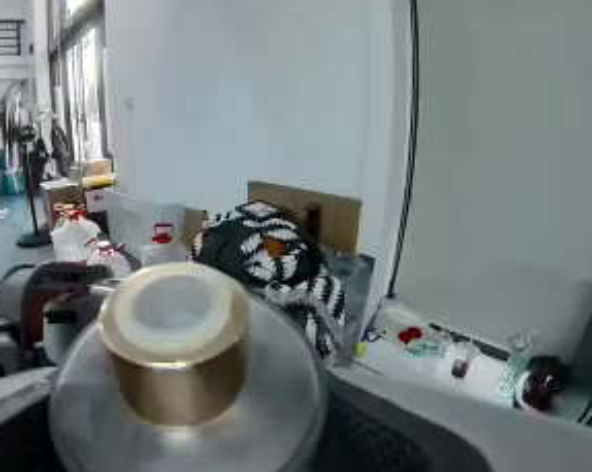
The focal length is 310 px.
Depth estimate for the surface at (320,97), please. (in feet) Roughly is fine. Leave out the unit.
4
How far from the camera would you say the surface at (275,1) is? (in feet) Roughly is fine. Leave out the unit.
4
Estimate the distance from the camera to the surface at (50,159). (in feet) Roughly is fine. Leave out the unit.
13
Does the gold cap near (176,355) sit beyond the 0.1 feet mark from the camera? (Y/N)
Y
Would you say the surface at (405,353) sits under 2 feet away from the camera? (Y/N)
N
In this image, which is closer: the surface at (77,102) or the surface at (366,332)?
surface at (366,332)
distance from camera to the surface at (463,285)? (in feet) Roughly is fine. Leave out the unit.
4
